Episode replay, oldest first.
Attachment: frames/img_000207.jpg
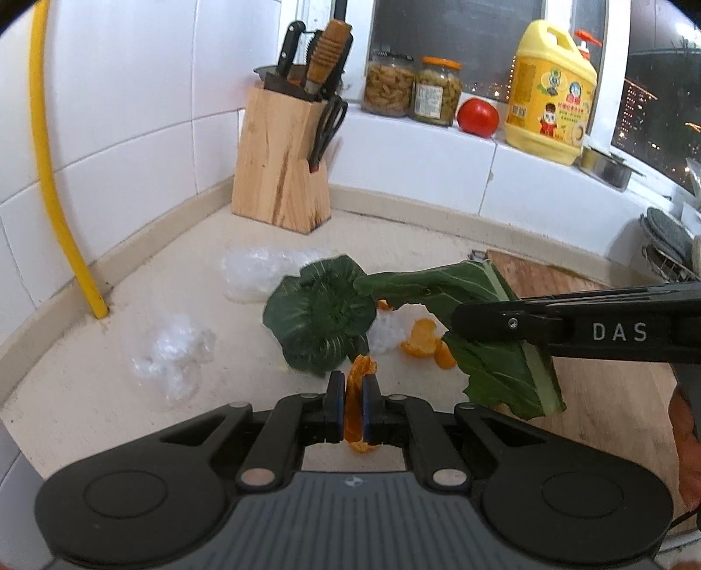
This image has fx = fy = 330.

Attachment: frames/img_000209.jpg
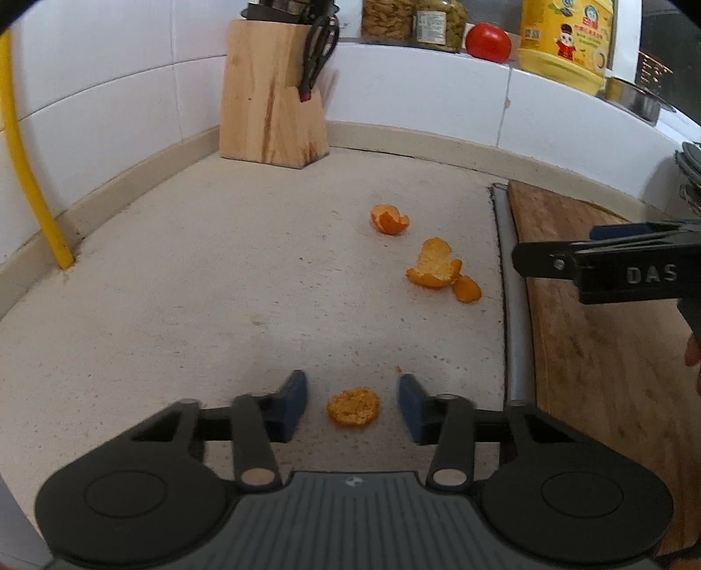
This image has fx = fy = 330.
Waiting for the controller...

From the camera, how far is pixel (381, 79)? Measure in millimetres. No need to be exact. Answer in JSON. {"result_mm": 389}
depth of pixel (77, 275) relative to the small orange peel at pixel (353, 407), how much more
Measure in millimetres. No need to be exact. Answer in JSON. {"result_mm": 76}
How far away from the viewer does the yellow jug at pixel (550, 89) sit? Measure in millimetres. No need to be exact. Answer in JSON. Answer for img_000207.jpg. {"result_mm": 337}
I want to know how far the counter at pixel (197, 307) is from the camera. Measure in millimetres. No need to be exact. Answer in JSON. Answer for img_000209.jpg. {"result_mm": 210}
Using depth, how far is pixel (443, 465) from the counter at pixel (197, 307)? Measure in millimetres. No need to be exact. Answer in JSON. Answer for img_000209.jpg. {"result_mm": 197}
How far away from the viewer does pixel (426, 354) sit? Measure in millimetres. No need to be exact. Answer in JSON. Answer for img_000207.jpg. {"result_mm": 296}
